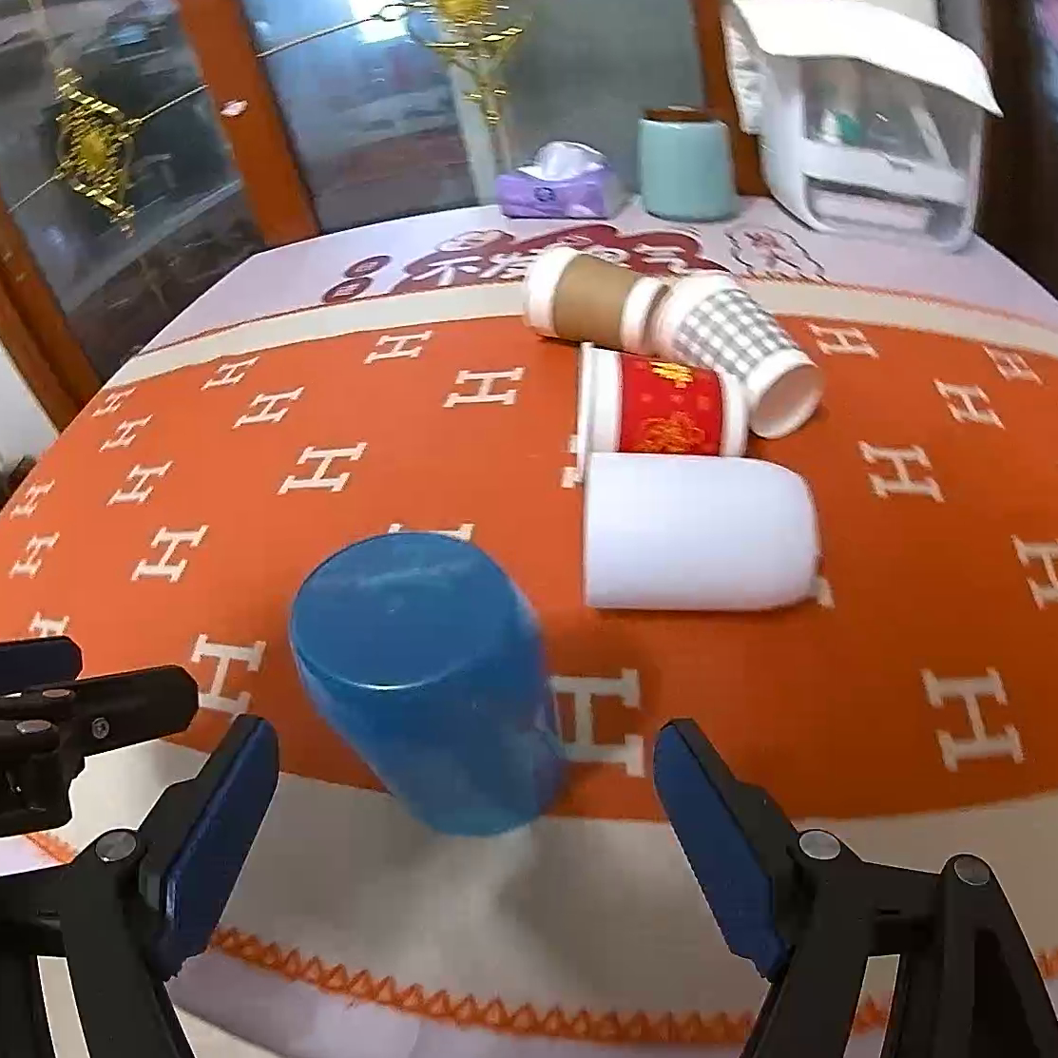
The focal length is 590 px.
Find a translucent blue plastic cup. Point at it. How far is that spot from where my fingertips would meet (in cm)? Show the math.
Where the fingertips would meet: at (470, 741), depth ≈ 12.9 cm
Translucent blue plastic cup: at (416, 644), depth ≈ 13.4 cm
Ahead = object depth - fingertip depth = 13.4 - 12.9 = 0.5 cm
Right of the fingertips ≈ -1.2 cm
Down from the fingertips ≈ -2.2 cm
Straight-line distance = √(ahead² + right² + down²) = √(0.5² + (-1.2)² + (-2.2)²) = 2.6 cm
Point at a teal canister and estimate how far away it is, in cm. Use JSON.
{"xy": [685, 146], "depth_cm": 47.0}
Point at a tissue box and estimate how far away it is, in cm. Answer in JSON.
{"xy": [595, 194], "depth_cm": 55.8}
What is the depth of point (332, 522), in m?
0.33
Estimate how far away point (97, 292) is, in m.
0.96
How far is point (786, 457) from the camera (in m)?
0.28
